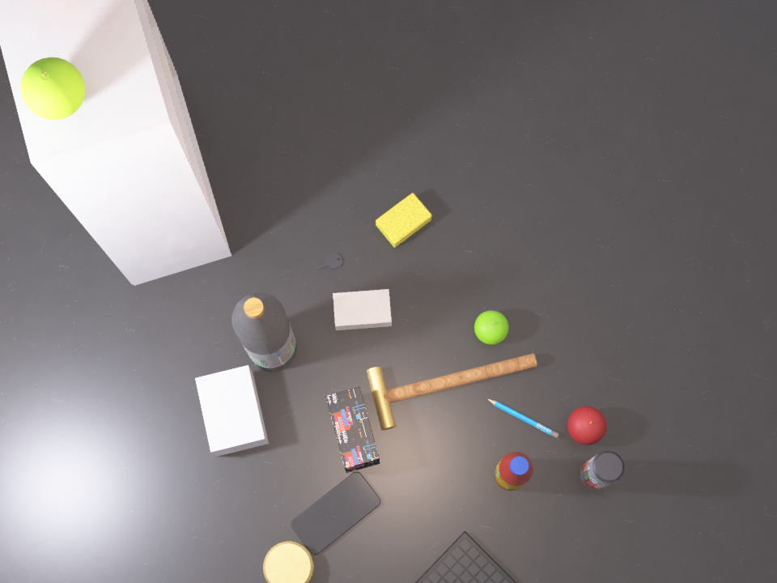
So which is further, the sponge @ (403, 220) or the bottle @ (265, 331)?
the sponge
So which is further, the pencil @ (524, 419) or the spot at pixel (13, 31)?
the pencil @ (524, 419)
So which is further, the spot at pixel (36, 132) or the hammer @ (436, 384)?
the hammer @ (436, 384)
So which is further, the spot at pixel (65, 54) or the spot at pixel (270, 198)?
the spot at pixel (270, 198)
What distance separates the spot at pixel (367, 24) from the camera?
2.24 m
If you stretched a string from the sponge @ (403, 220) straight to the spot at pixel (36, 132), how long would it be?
0.77 m
